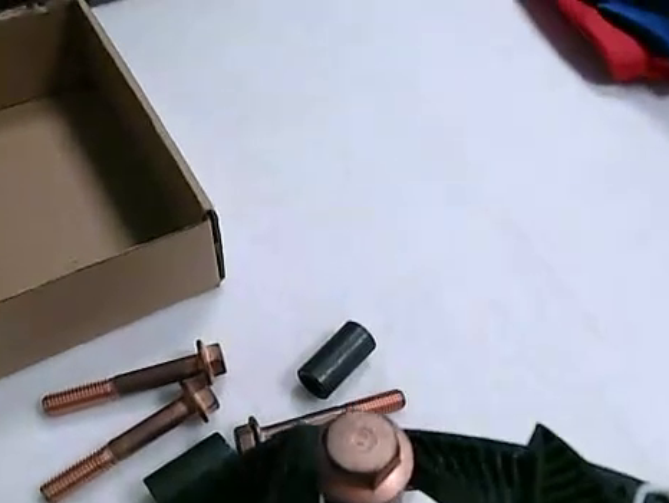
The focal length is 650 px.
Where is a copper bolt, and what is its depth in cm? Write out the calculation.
Location: (203, 365)
Endpoints: (57, 415), (222, 356)
Apparent size = sqrt((222 - 57)**2 + (415 - 356)**2) = 175 px
Actual size ~ 7.2 cm
Depth = focal length * actual size / apparent size = 650 * 7.2 / 175 = 26.7 cm
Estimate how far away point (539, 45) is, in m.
0.41
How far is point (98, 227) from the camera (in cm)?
31.3
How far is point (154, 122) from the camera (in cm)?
28.4
